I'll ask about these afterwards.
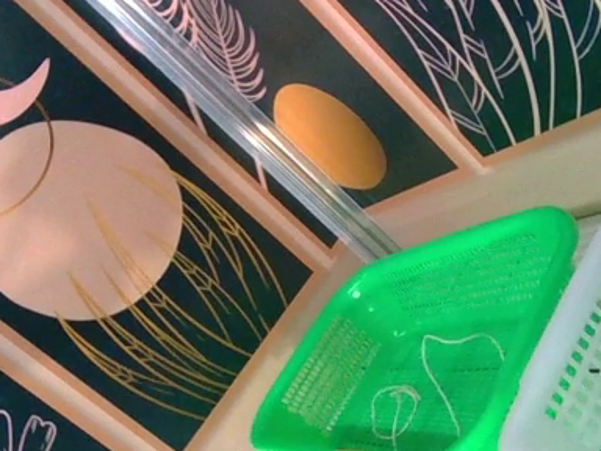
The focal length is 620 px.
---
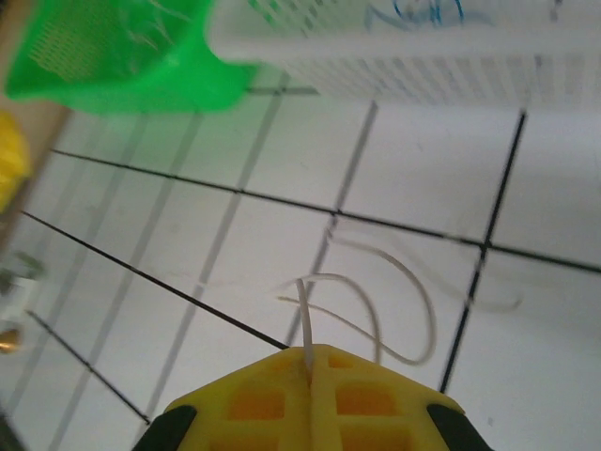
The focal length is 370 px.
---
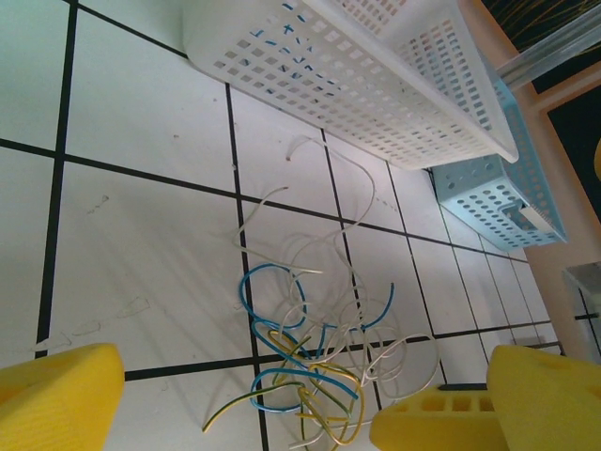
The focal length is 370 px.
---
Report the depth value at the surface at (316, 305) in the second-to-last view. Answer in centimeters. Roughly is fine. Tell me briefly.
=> Approximately 25 cm.
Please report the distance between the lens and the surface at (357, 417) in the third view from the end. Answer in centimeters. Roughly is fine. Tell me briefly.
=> It's 71 cm away.
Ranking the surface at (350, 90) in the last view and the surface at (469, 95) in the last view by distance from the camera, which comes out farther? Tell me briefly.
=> Farther: the surface at (469, 95) in the last view
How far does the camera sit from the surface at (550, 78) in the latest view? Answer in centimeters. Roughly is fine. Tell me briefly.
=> That's 71 cm.
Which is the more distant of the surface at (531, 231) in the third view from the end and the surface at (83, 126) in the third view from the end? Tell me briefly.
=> The surface at (83, 126) in the third view from the end, I'd say.
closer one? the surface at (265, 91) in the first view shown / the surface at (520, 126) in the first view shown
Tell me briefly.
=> The surface at (520, 126) in the first view shown sits closer.
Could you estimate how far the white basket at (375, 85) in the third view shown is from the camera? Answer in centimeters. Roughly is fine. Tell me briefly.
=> Roughly 25 cm.
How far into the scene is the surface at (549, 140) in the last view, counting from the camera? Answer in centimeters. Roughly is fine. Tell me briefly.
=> The depth is 70 cm.
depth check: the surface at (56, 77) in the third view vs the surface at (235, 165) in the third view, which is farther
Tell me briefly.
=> That would be the surface at (235, 165) in the third view.
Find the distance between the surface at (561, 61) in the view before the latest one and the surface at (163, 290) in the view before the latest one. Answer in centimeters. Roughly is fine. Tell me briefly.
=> My estimate is 32 cm.
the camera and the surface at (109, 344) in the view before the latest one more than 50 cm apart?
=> no
